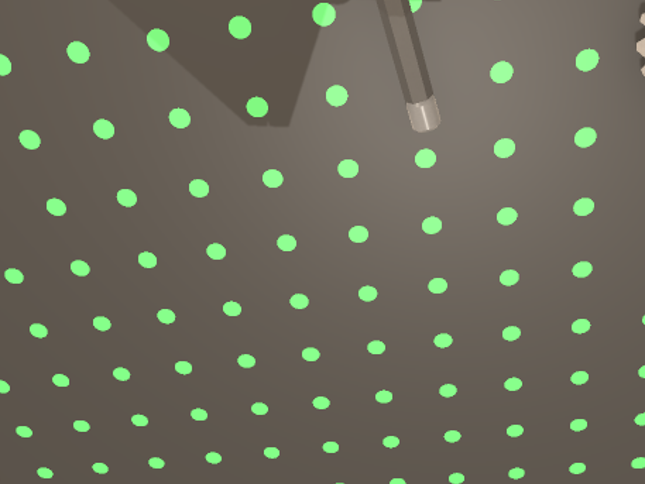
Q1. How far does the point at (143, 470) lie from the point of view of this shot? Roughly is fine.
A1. The depth is 28 cm.

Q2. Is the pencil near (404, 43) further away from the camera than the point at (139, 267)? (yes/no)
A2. no

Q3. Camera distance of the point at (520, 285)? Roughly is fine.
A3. Roughly 23 cm.

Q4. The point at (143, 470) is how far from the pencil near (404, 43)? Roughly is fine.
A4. Close to 19 cm.

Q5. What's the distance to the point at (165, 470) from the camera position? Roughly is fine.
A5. Roughly 28 cm from the viewpoint.

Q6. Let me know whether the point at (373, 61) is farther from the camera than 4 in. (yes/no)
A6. yes

